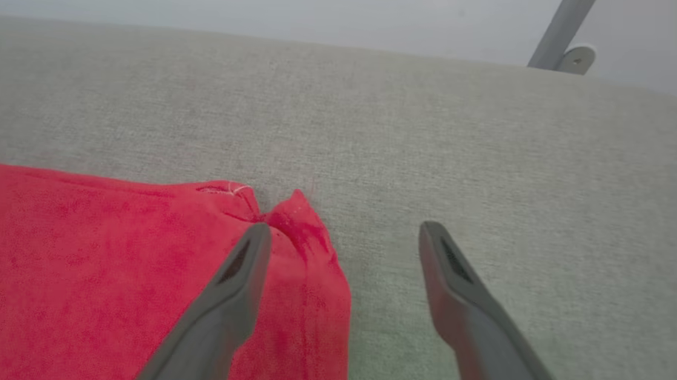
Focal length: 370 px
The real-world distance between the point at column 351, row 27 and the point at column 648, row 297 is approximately 16 inches.
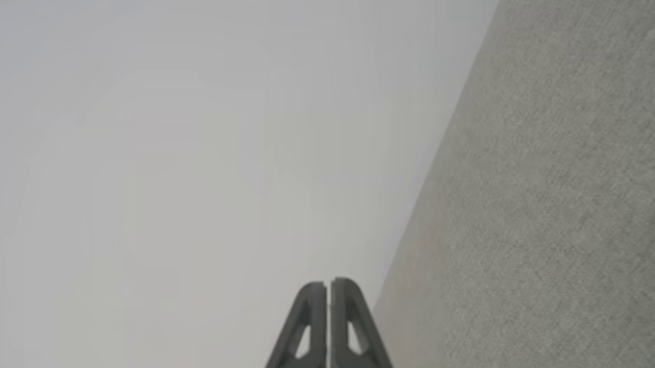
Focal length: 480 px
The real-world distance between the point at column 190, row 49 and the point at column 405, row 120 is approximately 11 inches.
